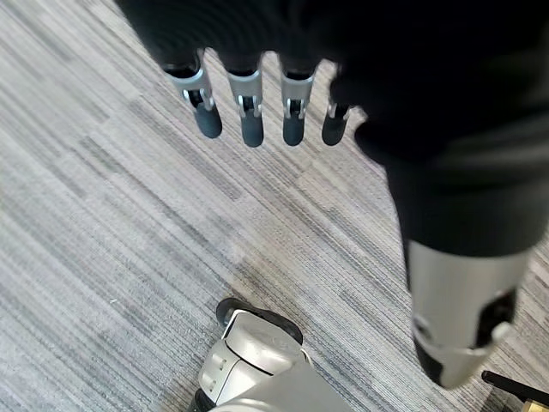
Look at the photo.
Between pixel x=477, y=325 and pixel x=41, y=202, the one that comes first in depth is pixel x=477, y=325.
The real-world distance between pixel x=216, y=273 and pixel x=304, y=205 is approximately 240 millimetres.
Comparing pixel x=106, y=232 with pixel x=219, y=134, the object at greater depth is pixel x=106, y=232.
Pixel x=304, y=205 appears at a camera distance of 605 millimetres.
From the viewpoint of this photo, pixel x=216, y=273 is 563 millimetres away.
